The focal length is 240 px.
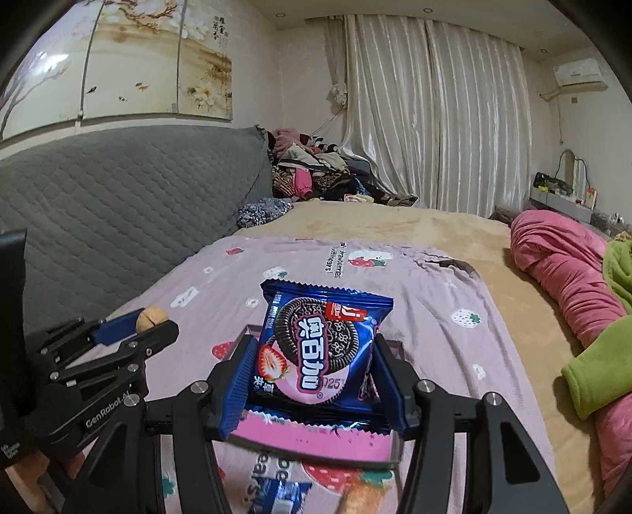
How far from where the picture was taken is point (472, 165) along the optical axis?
1972 mm

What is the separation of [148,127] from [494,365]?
1372 mm

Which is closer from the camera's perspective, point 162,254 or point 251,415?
point 251,415

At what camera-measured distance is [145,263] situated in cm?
69.9

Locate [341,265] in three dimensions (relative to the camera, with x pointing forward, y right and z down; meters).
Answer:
(0.716, 0.081, -0.031)

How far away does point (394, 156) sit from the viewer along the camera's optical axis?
2159 mm

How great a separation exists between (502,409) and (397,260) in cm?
71.5

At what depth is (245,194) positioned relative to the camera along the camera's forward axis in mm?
1304

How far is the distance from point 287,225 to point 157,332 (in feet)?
3.483

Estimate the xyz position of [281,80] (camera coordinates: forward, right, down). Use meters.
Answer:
(2.079, -0.365, -2.228)

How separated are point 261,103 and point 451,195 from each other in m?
2.131

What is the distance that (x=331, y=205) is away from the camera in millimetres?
1478

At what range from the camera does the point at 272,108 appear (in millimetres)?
2043

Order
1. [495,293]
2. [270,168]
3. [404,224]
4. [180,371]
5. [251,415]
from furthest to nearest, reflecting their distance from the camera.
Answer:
[270,168], [404,224], [495,293], [180,371], [251,415]

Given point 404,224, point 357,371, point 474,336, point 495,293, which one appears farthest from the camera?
point 404,224

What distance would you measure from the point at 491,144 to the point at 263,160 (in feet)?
7.769

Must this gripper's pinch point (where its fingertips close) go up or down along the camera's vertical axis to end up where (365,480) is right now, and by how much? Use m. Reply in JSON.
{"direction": "down", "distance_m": 0.222}

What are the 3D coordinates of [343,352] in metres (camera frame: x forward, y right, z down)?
(0.098, 0.012, 0.032)

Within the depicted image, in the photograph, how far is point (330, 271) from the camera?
0.690 m

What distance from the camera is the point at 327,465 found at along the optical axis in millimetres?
248

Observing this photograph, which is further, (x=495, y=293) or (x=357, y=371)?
(x=495, y=293)

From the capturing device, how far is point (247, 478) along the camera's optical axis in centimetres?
22.7

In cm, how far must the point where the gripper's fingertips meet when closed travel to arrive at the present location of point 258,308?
43.8

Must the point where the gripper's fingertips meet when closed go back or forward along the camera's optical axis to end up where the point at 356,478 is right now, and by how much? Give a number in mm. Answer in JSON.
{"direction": "forward", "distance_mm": 97}

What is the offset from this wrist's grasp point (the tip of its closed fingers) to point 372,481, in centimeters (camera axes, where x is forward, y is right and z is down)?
(8.9, 7.3, 22.3)

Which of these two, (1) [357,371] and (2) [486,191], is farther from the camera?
(2) [486,191]

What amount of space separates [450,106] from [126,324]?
2.846m
